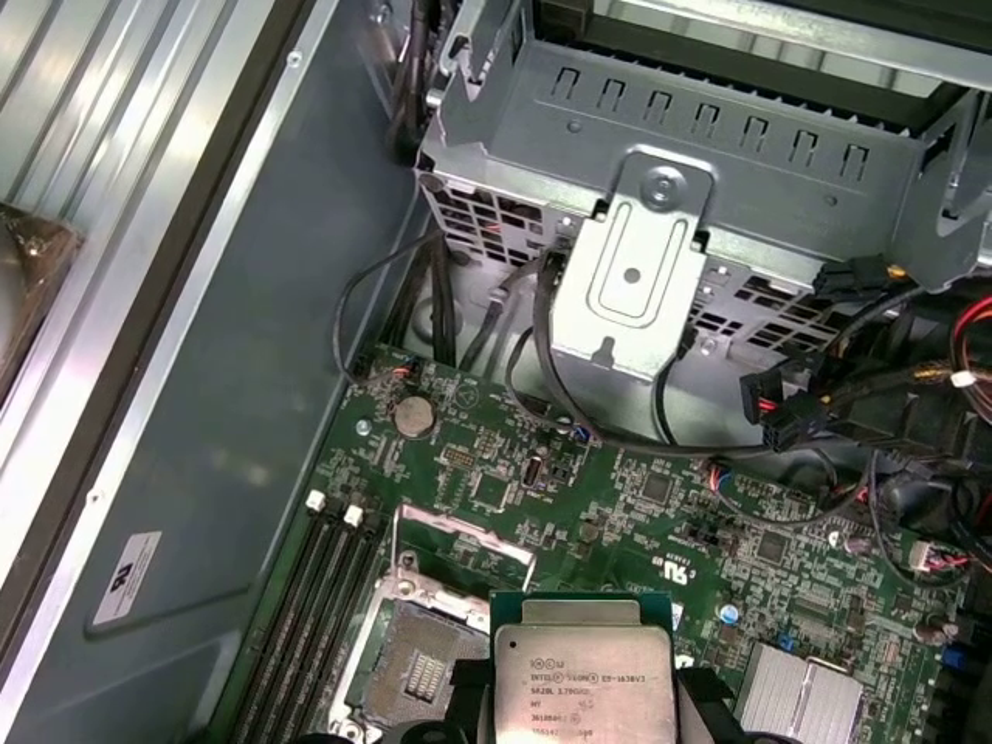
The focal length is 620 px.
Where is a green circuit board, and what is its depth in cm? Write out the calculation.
Position in the image: (608, 518)
Edge pixels: (335, 420), (939, 663)
Span in the image = √((939 − 335)² + (663 − 420)²) = 651 px
Real span ≈ 26.9 cm
Distance from the camera = focal length × real span ÷ span in the image = 620 × 26.9 ÷ 651 = 25.6 cm
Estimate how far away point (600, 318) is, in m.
0.200
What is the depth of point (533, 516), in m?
0.260
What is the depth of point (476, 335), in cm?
28.9
